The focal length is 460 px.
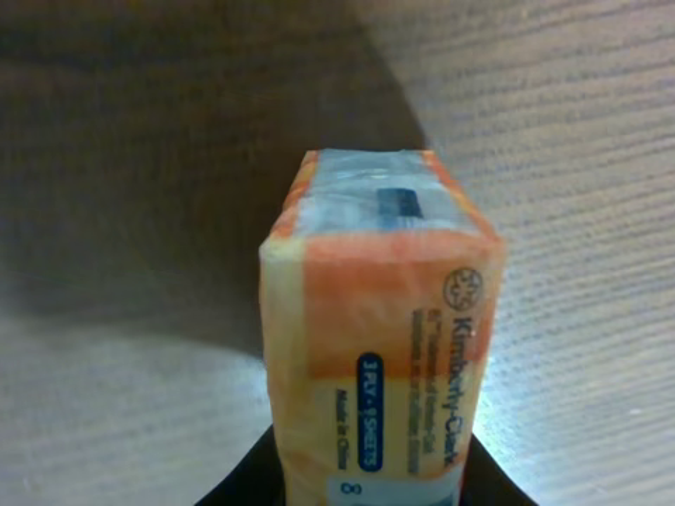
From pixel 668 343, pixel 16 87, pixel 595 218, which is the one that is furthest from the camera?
pixel 668 343

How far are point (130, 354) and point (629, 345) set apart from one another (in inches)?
5.02

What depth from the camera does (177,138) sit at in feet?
0.27

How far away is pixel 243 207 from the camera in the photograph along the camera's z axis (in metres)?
0.09

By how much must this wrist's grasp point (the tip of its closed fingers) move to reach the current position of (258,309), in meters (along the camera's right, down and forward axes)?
(-0.021, -0.022, 0.004)

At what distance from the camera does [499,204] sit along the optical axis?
3.88 inches

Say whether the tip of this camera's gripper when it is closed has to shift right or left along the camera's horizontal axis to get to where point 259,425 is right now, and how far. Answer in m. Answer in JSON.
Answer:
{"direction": "left", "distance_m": 0.023}

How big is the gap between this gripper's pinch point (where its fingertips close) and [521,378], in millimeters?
52

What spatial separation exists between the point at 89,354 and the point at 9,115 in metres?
0.05

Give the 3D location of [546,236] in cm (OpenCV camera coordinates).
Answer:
(4.9, -0.4, 10.4)

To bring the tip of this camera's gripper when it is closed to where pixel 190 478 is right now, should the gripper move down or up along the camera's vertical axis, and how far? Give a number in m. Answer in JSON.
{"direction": "down", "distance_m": 0.023}

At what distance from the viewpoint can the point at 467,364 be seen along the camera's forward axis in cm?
5.7

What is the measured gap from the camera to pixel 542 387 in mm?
123

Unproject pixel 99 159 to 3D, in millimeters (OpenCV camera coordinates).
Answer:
(-42, -16, 83)

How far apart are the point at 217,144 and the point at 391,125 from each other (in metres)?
0.03

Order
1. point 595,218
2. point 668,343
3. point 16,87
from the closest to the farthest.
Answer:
point 16,87, point 595,218, point 668,343

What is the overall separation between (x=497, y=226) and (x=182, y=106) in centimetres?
6.9

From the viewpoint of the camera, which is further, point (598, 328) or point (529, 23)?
point (598, 328)

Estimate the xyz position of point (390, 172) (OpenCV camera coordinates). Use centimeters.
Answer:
(0.9, -1.4, 7.8)

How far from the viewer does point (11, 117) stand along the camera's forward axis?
0.256 feet

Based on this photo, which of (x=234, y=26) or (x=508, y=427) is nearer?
(x=234, y=26)

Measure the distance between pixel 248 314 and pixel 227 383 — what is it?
1.9 cm

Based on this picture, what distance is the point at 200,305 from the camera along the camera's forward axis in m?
0.10

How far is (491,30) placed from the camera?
0.274 feet

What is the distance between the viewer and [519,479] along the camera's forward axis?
5.43 inches

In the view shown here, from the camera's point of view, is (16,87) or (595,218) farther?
(595,218)

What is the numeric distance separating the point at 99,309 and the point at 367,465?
64 millimetres
